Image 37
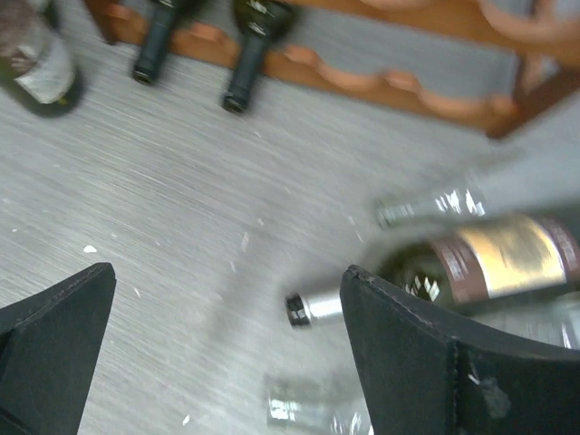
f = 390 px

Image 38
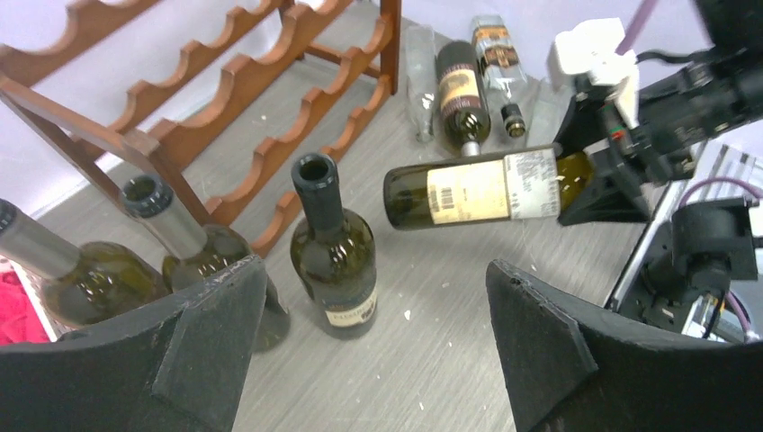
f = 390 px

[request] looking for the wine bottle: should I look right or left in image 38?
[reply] right
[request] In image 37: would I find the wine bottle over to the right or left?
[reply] left
